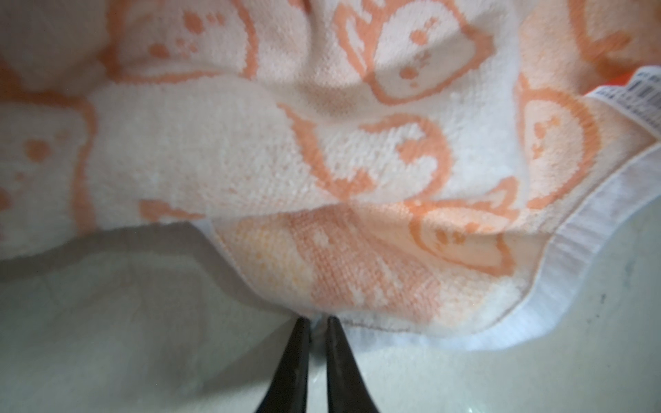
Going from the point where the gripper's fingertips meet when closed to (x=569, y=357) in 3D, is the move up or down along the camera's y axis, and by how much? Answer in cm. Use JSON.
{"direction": "down", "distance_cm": 2.0}

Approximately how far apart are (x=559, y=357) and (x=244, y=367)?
145 mm

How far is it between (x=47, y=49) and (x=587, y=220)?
0.200 metres

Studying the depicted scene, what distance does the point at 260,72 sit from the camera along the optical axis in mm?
76

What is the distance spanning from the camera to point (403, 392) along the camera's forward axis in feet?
0.320

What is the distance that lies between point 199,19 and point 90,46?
0.102ft

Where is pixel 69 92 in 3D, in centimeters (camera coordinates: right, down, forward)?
(-7.1, -2.9, 6.6)

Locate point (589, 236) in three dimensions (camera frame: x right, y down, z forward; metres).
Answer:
(0.118, 0.015, 0.100)

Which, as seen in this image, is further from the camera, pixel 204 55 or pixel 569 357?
pixel 569 357

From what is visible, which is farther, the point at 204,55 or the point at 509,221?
the point at 509,221

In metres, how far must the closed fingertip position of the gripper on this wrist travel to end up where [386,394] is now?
0.039

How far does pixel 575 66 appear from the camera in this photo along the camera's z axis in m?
0.093

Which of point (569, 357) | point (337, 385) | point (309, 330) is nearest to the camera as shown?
point (337, 385)

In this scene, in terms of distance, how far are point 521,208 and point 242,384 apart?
0.127 meters

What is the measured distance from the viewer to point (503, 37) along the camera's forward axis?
82 mm

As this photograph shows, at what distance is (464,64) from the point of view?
81mm

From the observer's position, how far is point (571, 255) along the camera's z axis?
10.0 centimetres

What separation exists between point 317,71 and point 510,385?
0.154 meters

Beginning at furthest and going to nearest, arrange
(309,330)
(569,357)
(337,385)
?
(569,357) → (309,330) → (337,385)

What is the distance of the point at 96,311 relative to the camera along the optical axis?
0.074 meters

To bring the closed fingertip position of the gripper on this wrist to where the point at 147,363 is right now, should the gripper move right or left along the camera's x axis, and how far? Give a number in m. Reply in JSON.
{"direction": "left", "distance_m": 0.057}

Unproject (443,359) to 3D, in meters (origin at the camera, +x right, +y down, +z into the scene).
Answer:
(0.054, 0.064, 0.099)

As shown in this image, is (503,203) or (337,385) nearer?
(337,385)

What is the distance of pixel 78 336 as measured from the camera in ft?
0.243

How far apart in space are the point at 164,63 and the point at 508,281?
0.139 metres

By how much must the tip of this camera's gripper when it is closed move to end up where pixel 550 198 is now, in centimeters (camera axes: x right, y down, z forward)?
(10.0, -5.1, 0.4)

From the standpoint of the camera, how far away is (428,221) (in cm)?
8.7
